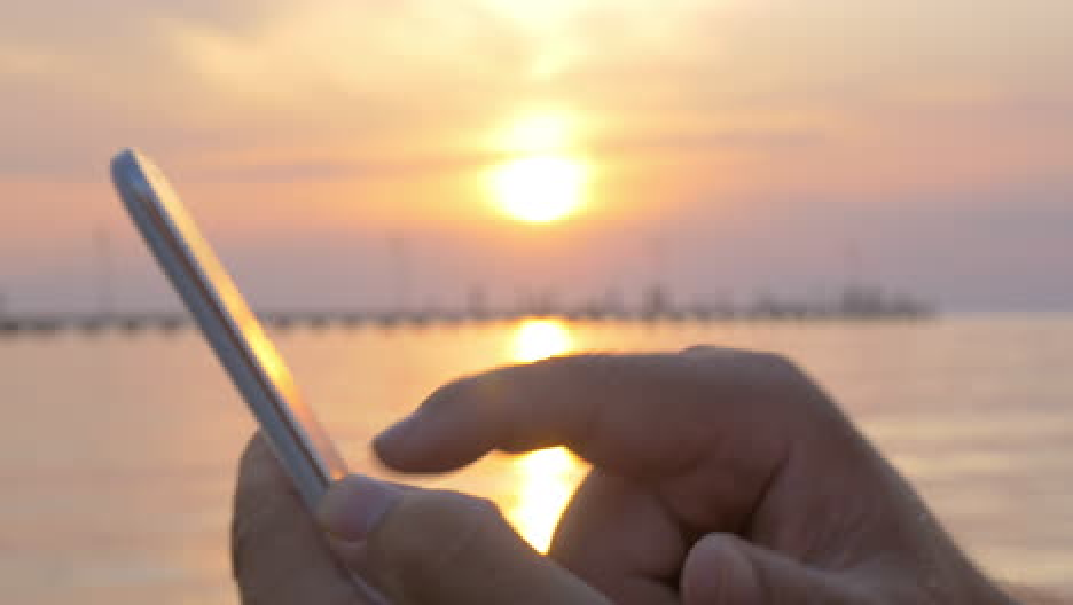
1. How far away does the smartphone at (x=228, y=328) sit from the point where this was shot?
Somewhere near 51.1 cm.
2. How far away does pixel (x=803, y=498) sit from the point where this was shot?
Somewhere near 67.8 cm.
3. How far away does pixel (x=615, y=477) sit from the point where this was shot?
Somewhere near 68.4 cm.
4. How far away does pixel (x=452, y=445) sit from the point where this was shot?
Somewhere near 60.1 cm.
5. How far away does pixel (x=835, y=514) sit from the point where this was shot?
Somewhere near 67.0 cm.
